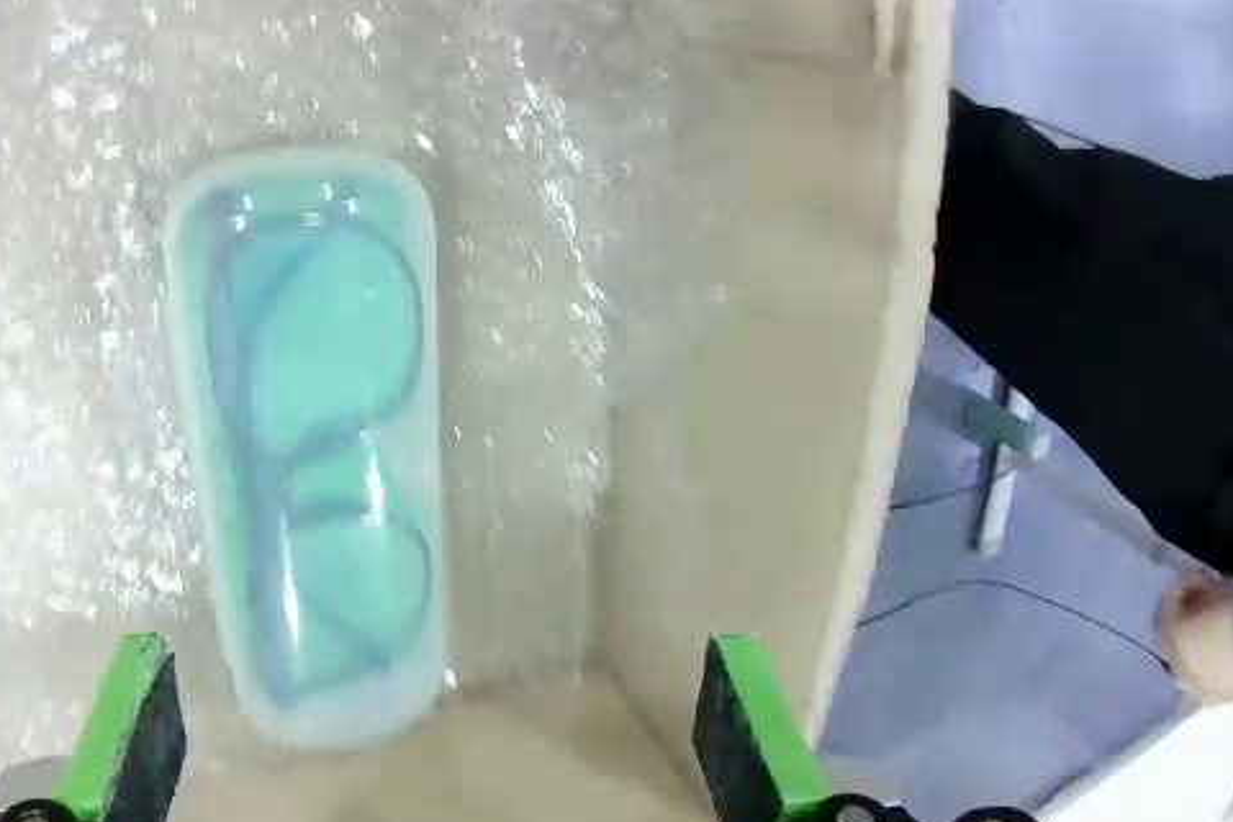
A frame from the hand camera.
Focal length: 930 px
- the case - width: 0.059 m
- depth to the case: 0.211 m
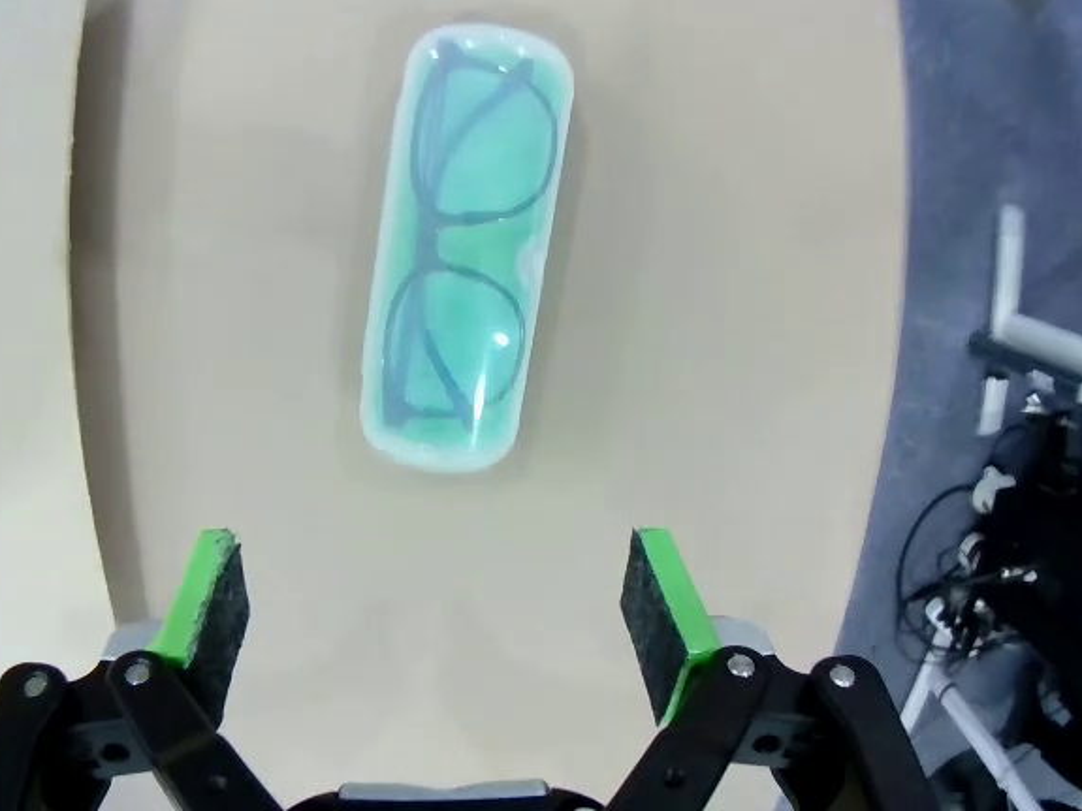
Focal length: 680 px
- the mint green case - width: 0.060 m
- depth to the mint green case: 0.242 m
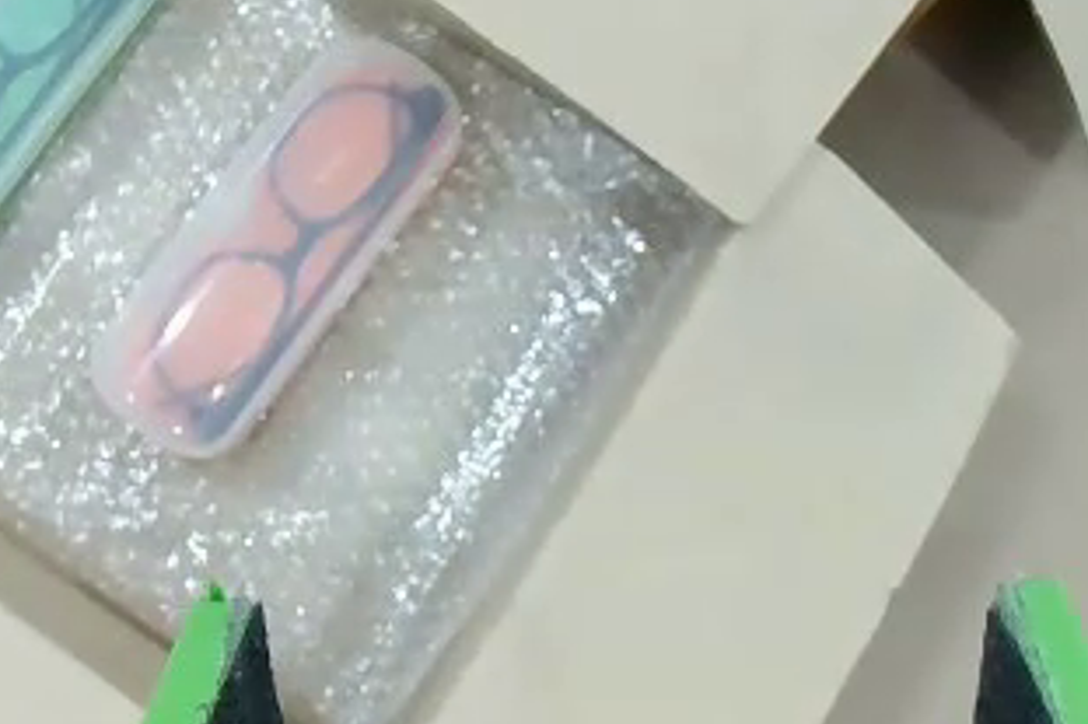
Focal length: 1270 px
- depth to the mint green case seen at (1, 82): 0.421 m
